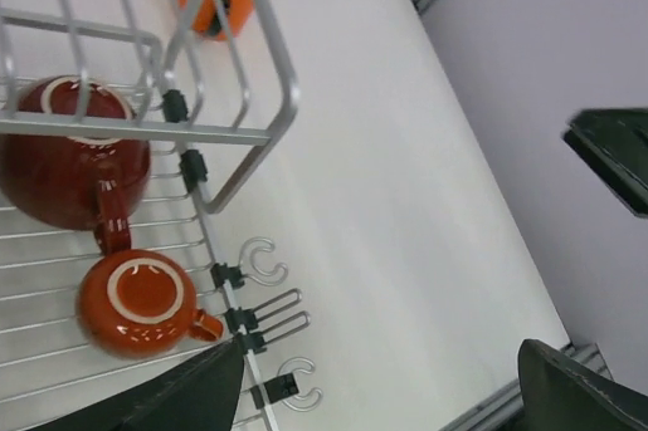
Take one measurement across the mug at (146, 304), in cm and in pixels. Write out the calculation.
Real span ≈ 7.9 cm
Opposite edges: (134, 248), (158, 354)
Span in pixels = √((158 - 134)² + (354 - 248)²) = 109 px
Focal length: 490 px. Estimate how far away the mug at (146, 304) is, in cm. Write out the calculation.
Distance from the camera = focal length × real span / span in pixels = 490 × 7.9 / 109 = 35.5 cm
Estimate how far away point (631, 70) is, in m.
0.734
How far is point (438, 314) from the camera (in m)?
0.667
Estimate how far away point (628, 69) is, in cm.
73.7
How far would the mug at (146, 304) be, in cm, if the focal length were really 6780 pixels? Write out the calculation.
Distance from the camera = focal length × real span / span in pixels = 6780 × 7.9 / 109 = 491.4 cm
